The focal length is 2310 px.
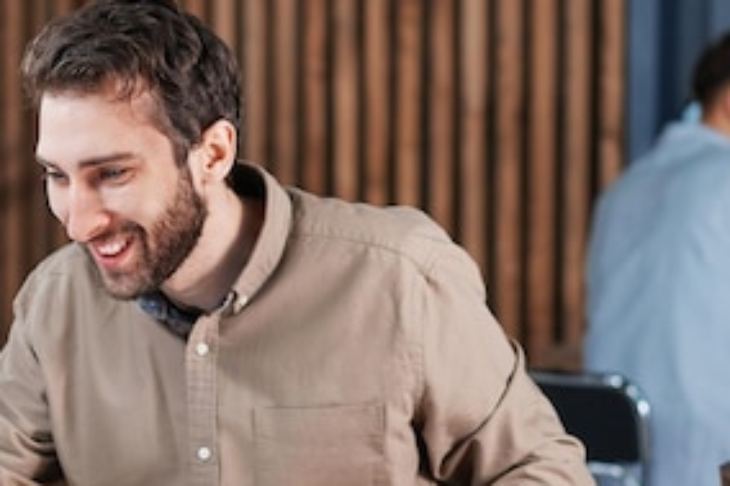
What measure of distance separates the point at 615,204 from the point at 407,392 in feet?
5.82

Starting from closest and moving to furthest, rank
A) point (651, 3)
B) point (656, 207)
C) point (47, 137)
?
1. point (47, 137)
2. point (656, 207)
3. point (651, 3)

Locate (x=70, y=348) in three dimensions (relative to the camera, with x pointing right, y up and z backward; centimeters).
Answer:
(-34, -12, -270)

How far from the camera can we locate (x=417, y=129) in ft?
17.7

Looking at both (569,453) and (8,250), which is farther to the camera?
(8,250)

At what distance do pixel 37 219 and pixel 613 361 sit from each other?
2231mm

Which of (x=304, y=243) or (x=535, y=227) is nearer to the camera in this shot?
(x=304, y=243)

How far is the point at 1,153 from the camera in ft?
19.9

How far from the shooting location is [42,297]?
2.74m

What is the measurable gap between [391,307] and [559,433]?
25 centimetres

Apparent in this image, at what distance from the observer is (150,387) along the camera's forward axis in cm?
263

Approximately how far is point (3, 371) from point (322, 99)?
113 inches

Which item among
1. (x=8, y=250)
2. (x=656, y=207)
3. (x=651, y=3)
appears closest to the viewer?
(x=656, y=207)

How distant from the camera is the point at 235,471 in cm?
257

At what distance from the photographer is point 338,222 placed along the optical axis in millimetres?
2695

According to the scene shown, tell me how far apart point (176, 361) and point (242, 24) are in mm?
3121

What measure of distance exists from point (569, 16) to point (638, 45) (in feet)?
0.55

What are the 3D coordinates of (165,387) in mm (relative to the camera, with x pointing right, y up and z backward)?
(-227, -164, -2628)

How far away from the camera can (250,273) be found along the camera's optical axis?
8.61 feet

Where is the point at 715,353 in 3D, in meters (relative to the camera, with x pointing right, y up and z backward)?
(0.63, -0.20, -4.17)

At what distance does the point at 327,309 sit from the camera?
8.64 feet

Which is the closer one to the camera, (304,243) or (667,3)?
(304,243)

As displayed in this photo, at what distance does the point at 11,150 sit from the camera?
6056mm
